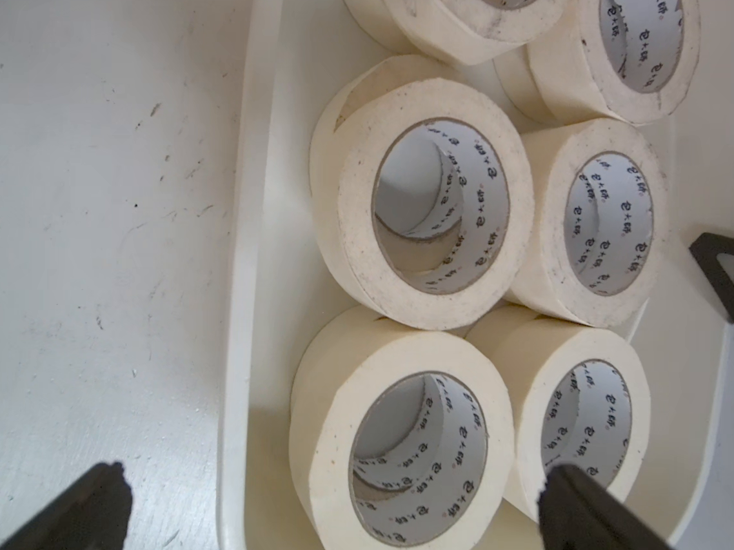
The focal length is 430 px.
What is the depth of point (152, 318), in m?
0.231
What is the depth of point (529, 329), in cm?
26.0
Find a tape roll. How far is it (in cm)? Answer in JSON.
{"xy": [400, 456], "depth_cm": 24.3}
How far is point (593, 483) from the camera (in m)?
0.084
